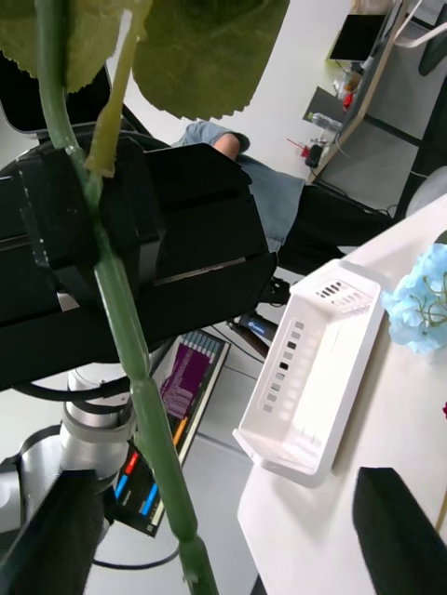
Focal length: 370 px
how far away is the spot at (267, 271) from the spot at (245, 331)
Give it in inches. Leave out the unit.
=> 43.8
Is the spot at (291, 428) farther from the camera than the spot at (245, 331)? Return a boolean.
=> false
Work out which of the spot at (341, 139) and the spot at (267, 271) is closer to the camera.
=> spot at (267, 271)
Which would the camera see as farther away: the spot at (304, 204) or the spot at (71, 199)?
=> spot at (304, 204)
